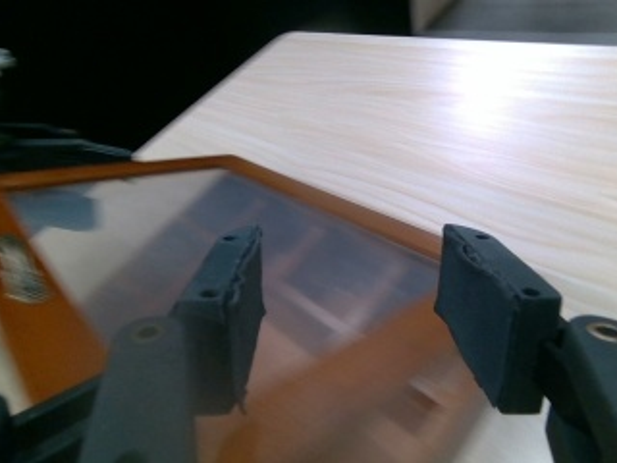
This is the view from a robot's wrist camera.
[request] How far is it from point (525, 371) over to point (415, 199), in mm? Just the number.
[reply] 271
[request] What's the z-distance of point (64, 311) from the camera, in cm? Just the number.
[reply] 14.9
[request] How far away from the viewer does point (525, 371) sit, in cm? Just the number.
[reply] 7.3
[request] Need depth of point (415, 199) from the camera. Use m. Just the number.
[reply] 0.335
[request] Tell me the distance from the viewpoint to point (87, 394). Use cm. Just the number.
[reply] 6.4
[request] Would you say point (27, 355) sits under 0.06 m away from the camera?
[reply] No.
